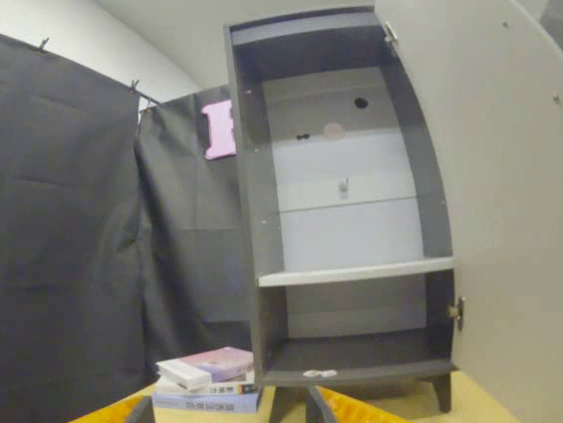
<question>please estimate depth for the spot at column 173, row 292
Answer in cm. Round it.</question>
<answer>114 centimeters.</answer>
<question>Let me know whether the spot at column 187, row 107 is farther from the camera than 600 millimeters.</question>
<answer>Yes.</answer>
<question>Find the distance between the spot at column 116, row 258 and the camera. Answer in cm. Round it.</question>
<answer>110 centimeters.</answer>
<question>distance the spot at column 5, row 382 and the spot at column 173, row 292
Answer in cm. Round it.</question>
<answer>76 centimeters.</answer>
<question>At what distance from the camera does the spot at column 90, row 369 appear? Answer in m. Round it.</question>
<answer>0.85 meters.</answer>
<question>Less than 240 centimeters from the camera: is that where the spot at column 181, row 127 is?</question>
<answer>Yes.</answer>
